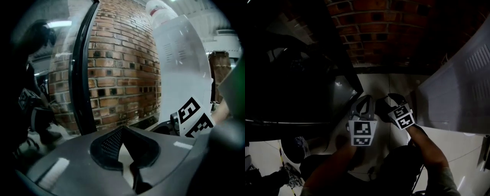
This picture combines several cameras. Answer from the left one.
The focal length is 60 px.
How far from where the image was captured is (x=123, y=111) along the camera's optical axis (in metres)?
0.397

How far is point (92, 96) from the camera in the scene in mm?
306

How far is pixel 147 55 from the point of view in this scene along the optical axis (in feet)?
1.421

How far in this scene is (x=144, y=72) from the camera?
43.7 centimetres

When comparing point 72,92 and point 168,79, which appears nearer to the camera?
point 72,92

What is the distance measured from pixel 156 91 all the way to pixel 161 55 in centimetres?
34.3

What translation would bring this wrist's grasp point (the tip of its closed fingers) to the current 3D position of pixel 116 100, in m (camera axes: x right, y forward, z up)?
(-0.043, 0.257, 0.033)

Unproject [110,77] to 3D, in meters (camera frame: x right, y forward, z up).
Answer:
(-0.070, 0.334, 0.120)

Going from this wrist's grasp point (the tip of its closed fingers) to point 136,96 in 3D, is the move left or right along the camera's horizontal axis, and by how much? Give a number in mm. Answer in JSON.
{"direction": "right", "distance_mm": 105}

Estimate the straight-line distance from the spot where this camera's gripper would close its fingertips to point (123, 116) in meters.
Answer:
0.302

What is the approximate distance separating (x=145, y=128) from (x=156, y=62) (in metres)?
0.675

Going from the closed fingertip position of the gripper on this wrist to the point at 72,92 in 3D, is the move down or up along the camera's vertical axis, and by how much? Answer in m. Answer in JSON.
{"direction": "up", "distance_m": 0.067}

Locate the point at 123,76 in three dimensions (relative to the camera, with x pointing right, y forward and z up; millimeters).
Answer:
(12, 367, 141)

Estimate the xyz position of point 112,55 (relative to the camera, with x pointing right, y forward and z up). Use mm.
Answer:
(-59, 318, 271)

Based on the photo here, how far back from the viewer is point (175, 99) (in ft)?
0.814

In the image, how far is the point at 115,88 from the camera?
354mm

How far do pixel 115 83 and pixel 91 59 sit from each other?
20.7 centimetres

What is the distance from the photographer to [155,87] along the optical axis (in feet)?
1.674

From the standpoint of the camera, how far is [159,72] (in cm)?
52.2

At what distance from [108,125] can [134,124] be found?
0.206 metres

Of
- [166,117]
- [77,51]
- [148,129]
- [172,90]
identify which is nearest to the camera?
[77,51]

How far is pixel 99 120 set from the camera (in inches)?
13.26

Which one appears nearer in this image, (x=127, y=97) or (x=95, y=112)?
(x=95, y=112)

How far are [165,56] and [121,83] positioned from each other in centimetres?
31.9

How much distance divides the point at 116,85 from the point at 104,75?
0.302ft

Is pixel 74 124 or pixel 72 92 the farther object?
pixel 74 124

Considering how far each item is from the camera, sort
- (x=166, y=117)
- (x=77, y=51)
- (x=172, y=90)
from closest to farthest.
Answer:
(x=77, y=51), (x=172, y=90), (x=166, y=117)
